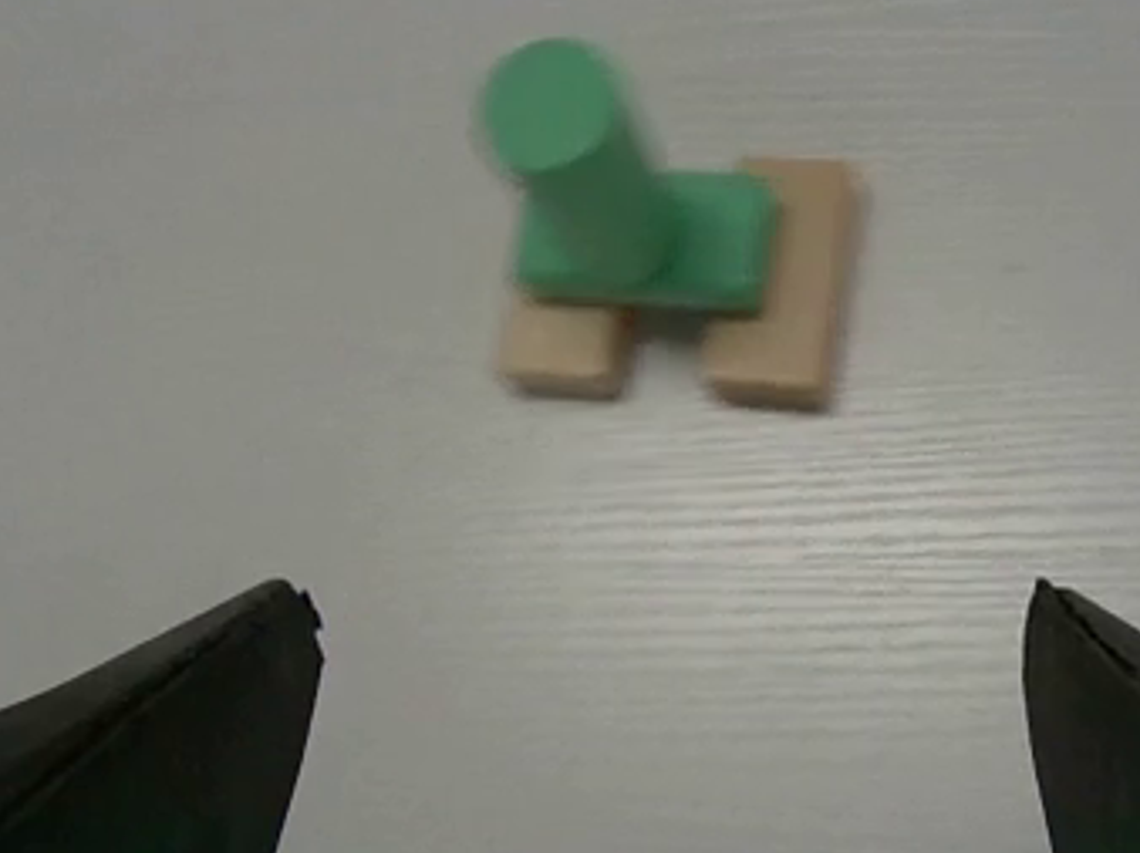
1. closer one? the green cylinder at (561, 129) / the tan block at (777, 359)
The green cylinder
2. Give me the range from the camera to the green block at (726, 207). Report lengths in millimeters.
Approx. 310 millimeters
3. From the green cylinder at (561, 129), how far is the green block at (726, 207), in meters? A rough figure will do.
Approx. 0.06 meters
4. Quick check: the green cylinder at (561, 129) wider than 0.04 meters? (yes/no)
No
